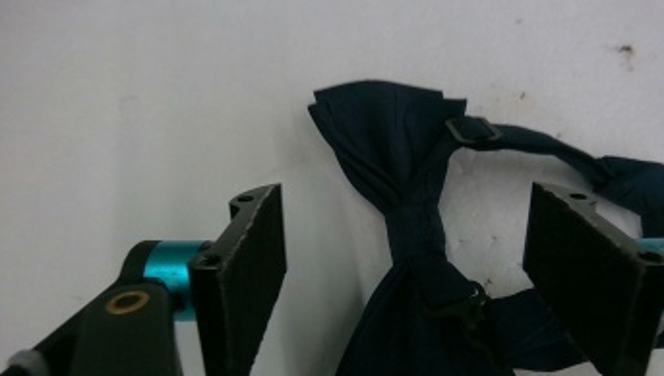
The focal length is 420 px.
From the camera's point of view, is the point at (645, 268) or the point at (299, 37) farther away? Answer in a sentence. Depth comparison of the point at (299, 37) and the point at (645, 268): the farther is the point at (299, 37).
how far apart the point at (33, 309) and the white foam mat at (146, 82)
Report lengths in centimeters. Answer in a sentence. A string stretched from the point at (33, 309) to the white foam mat at (146, 82) would measure 9.0 centimeters.
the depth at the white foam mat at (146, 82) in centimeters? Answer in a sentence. From the lens, the white foam mat at (146, 82) is about 17.3 centimeters away.
